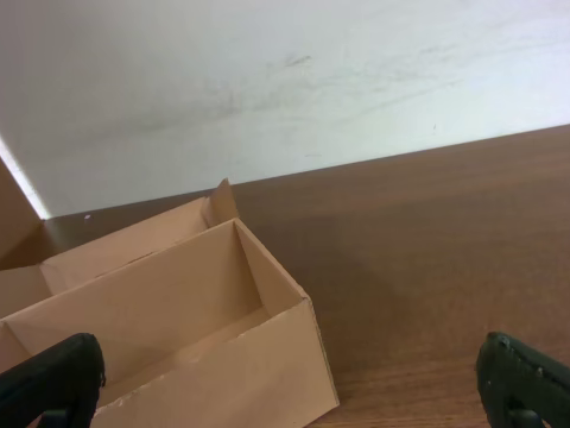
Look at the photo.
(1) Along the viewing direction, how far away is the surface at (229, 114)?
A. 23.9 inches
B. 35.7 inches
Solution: A.
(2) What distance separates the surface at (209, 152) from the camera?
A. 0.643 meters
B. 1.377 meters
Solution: A.
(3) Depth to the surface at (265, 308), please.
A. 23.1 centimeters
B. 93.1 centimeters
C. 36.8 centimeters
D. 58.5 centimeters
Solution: C.
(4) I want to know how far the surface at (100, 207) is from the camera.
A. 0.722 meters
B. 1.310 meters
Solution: A.
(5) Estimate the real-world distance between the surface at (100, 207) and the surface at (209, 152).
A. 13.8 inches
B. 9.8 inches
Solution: B.
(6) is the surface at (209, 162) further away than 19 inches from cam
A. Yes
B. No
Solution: A.
